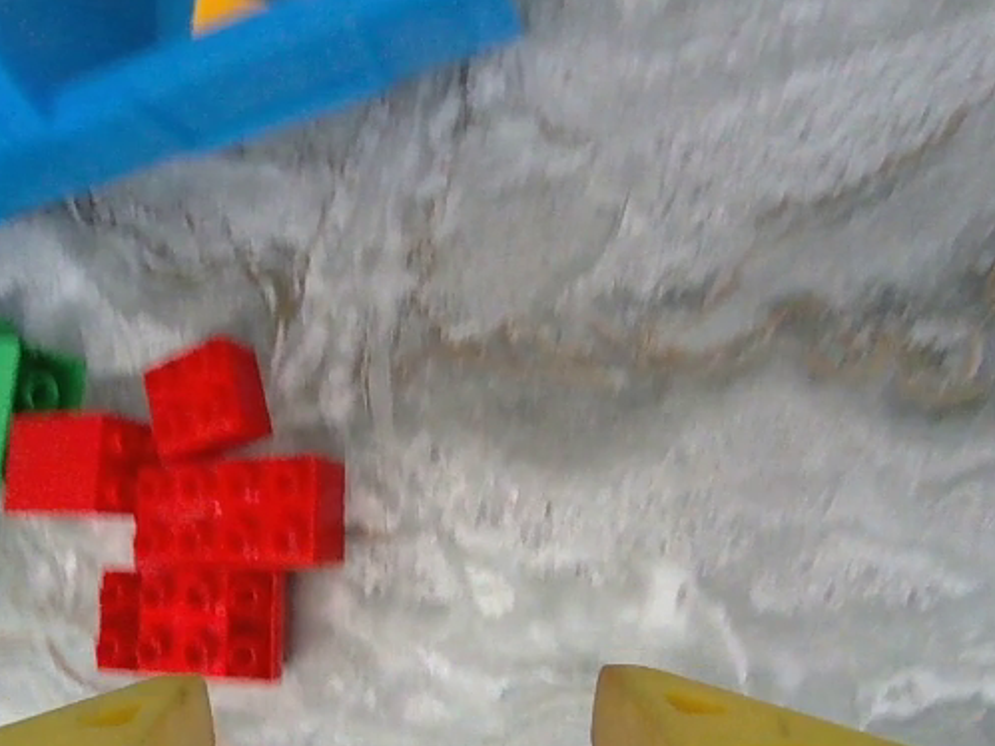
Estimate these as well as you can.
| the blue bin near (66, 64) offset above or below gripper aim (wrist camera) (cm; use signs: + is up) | +7 |
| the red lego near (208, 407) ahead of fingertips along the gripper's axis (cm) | 15 |
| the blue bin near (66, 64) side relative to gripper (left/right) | left |
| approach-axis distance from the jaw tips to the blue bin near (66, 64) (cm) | 20 |
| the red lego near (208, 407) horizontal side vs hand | left |
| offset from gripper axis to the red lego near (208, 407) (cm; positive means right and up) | (-6, -3) |
